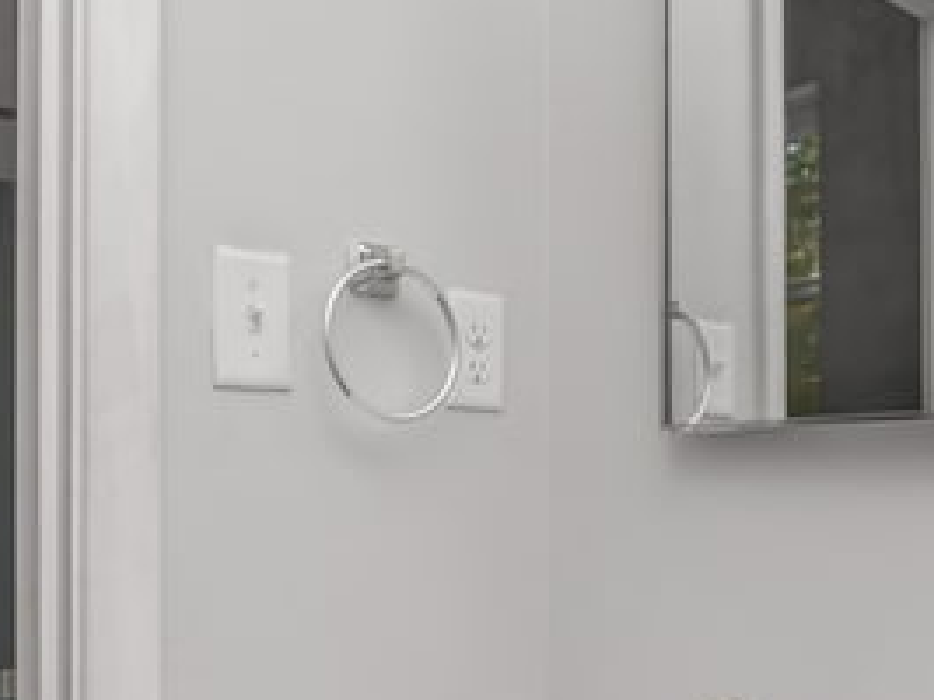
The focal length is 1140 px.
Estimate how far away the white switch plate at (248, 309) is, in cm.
97.5
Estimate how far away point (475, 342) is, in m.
1.151
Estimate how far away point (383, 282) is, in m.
1.051
